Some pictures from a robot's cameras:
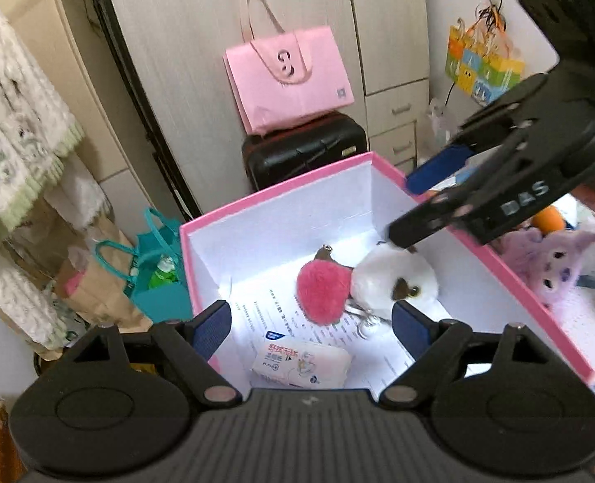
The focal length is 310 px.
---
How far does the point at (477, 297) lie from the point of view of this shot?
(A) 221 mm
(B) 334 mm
(A)
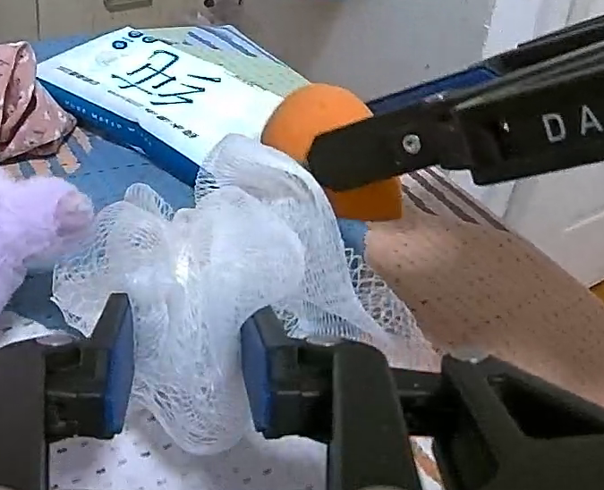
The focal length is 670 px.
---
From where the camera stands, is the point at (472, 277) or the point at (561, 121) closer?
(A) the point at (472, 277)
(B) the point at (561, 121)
(B)
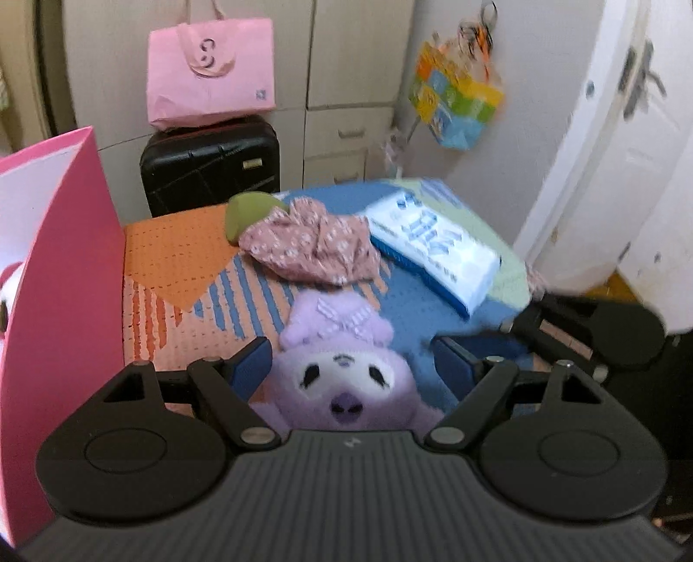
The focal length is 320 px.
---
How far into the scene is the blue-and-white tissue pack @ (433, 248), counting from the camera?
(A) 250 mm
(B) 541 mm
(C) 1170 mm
(A)
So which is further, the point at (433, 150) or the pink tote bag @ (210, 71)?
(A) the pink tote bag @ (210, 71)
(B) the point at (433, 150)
(B)
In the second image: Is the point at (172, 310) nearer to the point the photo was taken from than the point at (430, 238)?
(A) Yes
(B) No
(A)
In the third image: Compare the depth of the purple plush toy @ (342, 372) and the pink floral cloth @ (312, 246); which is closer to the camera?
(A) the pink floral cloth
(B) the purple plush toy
(B)
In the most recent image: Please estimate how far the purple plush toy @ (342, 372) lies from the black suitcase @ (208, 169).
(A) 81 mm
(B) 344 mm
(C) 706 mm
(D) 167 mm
(C)
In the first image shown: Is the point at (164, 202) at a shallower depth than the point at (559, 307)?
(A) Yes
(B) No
(B)
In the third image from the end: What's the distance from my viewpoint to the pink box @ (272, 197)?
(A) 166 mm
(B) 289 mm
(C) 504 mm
(B)
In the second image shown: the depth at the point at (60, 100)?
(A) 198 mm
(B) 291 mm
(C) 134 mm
(B)
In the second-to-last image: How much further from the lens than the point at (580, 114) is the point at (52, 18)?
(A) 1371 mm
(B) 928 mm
(B)
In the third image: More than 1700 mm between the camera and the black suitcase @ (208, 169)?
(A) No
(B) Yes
(A)
